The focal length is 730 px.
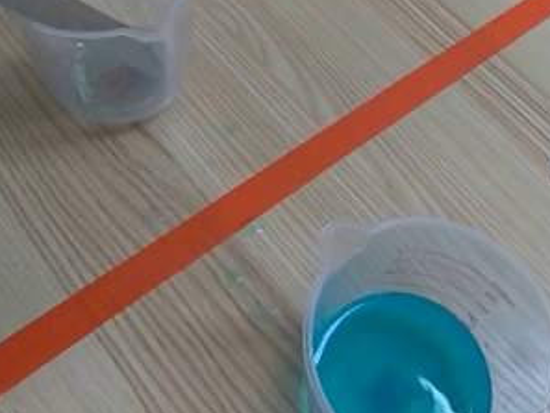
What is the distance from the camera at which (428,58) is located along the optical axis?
0.429 metres

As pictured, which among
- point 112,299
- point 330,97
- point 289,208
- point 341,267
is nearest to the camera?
point 341,267

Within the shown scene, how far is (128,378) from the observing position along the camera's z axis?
335 millimetres

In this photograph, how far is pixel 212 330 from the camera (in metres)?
0.348

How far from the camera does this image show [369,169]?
392 mm

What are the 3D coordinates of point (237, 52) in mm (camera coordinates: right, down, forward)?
(-22, -90, 421)

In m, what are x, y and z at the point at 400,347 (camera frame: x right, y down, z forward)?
(0.056, 0.062, 0.327)

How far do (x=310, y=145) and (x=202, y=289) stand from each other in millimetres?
98

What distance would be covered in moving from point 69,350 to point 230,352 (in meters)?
0.071

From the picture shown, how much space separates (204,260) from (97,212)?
0.195 ft

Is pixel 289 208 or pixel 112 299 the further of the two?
pixel 289 208

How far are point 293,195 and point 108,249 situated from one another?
0.313 feet

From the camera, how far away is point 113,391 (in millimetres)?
333

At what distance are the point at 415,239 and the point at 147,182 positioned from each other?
155 mm

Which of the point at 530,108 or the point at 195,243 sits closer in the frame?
the point at 195,243

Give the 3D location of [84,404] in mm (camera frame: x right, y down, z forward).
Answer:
(-81, 84, 330)

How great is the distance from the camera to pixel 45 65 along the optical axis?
35.3 cm

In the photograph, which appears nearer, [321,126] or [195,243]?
[195,243]

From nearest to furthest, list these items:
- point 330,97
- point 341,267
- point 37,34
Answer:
1. point 341,267
2. point 37,34
3. point 330,97

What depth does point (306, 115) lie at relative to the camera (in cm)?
40.4

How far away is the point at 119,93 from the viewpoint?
1.171 ft

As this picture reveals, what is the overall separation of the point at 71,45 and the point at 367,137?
16.6 centimetres

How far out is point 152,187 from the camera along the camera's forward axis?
37.8cm
